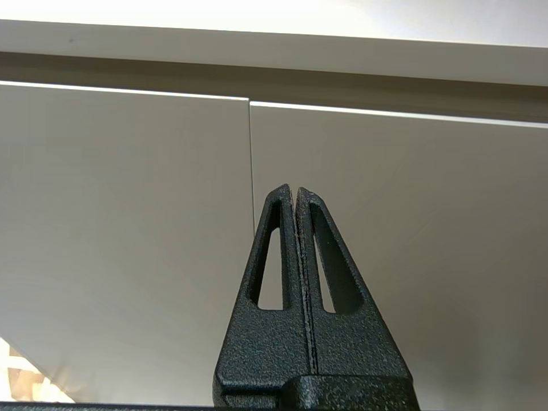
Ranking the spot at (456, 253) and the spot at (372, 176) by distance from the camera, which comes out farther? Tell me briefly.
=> The spot at (456, 253) is the farther one.
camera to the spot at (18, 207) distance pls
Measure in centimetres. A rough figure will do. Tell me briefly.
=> It's roughly 38 cm from the lens.
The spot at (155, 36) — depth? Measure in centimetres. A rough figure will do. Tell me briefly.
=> Somewhere near 24 cm.
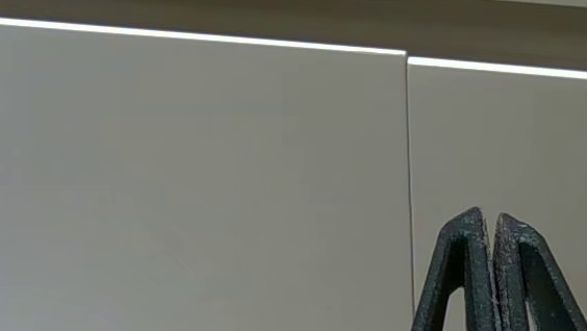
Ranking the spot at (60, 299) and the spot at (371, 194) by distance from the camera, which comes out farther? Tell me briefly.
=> The spot at (60, 299) is the farther one.
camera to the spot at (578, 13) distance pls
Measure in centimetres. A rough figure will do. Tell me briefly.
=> It's roughly 24 cm from the lens.
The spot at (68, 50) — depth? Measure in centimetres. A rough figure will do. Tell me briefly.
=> Somewhere near 32 cm.
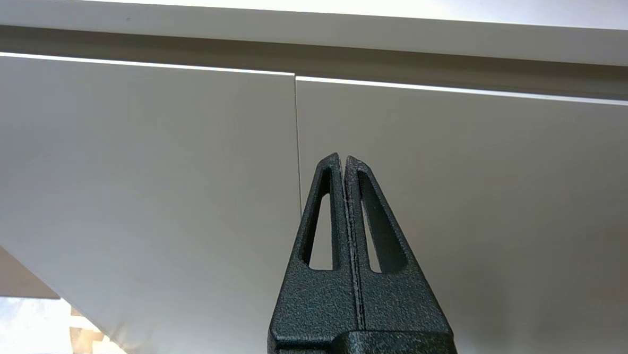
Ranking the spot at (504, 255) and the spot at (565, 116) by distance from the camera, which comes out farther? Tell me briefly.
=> The spot at (504, 255) is the farther one.
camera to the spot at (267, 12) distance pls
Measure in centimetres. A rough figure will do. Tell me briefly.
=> It's roughly 23 cm from the lens.
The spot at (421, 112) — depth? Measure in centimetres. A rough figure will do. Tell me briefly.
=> Somewhere near 27 cm.
